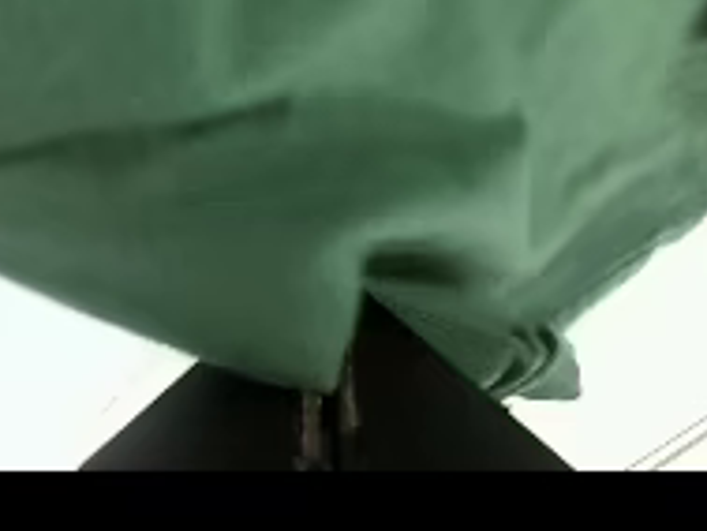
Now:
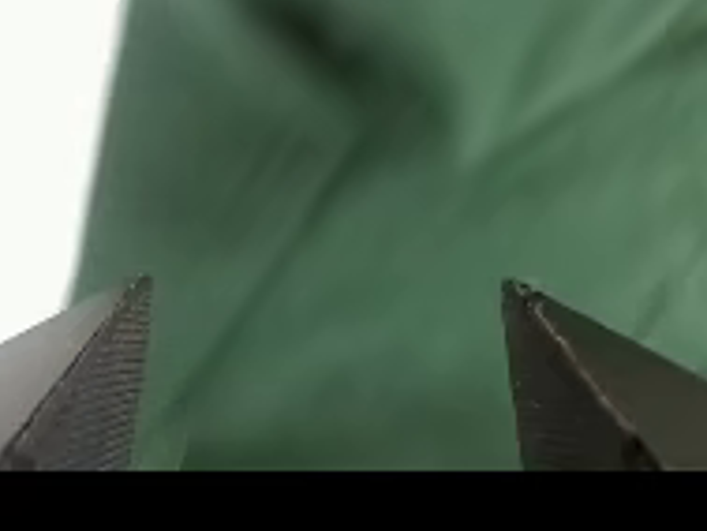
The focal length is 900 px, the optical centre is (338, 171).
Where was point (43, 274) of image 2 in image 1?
out of view
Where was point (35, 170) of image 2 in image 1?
out of view
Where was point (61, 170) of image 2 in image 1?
out of view
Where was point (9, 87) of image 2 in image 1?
out of view
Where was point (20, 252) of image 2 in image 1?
out of view
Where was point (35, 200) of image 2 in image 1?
out of view
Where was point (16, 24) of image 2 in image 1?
out of view
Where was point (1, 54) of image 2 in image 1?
out of view
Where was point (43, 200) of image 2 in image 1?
out of view
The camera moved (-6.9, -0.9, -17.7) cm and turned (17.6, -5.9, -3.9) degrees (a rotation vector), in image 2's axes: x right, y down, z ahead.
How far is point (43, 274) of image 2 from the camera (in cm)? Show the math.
In image 1: out of view, so can't triangulate
Depth ≈ 27.8 cm
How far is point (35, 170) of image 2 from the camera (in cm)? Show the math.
In image 1: out of view, so can't triangulate
Depth ≈ 26.4 cm
